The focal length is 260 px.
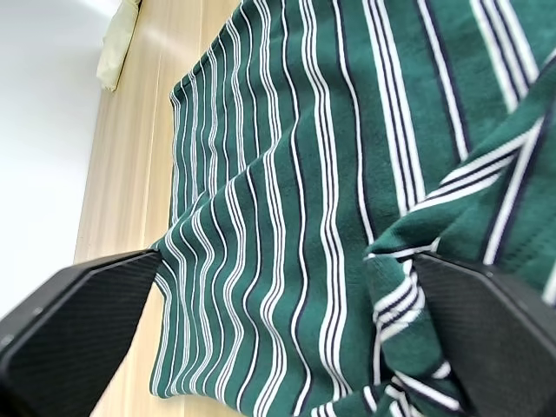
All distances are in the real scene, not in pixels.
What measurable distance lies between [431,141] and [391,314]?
0.197 feet

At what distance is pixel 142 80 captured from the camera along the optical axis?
0.407 meters

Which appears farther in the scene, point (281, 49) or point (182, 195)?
point (182, 195)

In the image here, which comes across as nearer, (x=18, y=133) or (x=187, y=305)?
(x=187, y=305)

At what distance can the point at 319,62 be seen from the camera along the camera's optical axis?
0.426 ft

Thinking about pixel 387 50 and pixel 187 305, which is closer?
pixel 387 50

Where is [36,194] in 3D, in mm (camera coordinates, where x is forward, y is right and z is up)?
(600, -563, 74)

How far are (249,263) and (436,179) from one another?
0.334 feet

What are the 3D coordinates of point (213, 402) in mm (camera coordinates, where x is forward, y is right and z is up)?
(162, -42, -108)

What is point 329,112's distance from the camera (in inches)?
4.82

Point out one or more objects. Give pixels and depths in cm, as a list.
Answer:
- wall (34, 130): 61.4 cm

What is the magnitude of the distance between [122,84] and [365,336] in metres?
0.631

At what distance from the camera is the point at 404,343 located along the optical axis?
8.0 centimetres

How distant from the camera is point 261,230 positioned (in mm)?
145

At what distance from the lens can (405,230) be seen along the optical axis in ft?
0.292

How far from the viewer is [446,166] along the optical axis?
0.284ft

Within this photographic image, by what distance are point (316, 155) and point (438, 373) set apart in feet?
0.311

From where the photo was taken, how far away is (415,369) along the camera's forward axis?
78 millimetres
